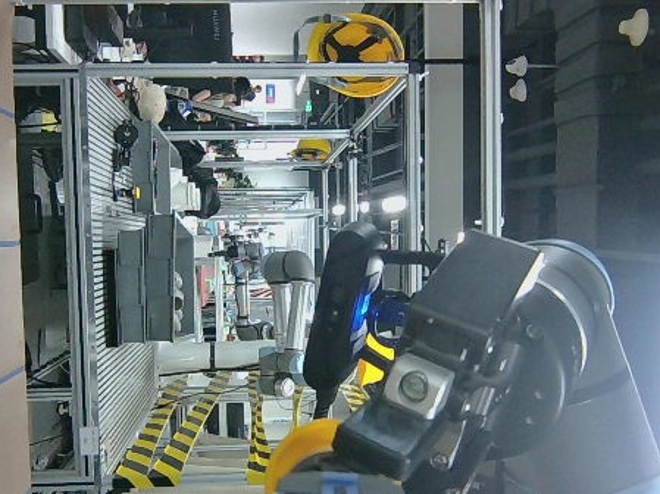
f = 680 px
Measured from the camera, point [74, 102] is 6.0 feet away.
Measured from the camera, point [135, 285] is 6.7 feet away.
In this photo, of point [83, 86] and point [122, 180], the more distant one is point [122, 180].
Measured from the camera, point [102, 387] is 6.3 feet away.
